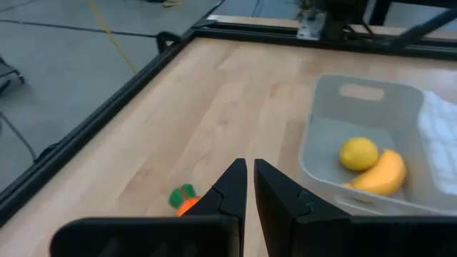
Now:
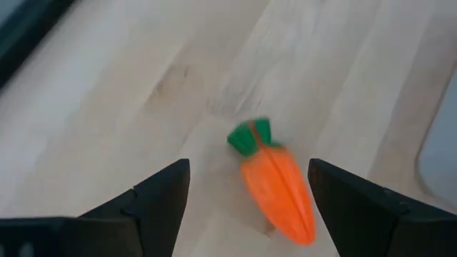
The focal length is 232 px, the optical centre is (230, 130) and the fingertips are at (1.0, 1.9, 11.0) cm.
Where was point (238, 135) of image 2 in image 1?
[173, 196]
